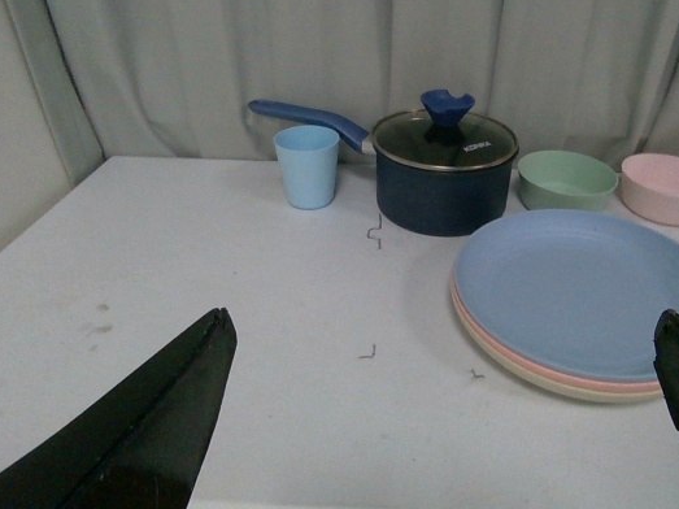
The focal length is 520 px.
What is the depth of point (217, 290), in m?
0.501
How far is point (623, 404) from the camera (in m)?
0.386
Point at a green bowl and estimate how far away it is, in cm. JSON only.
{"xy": [558, 178], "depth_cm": 67.9}
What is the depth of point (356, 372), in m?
0.415
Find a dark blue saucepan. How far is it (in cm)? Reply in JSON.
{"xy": [443, 157], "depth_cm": 54.7}
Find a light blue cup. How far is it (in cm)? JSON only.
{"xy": [307, 148], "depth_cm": 63.6}
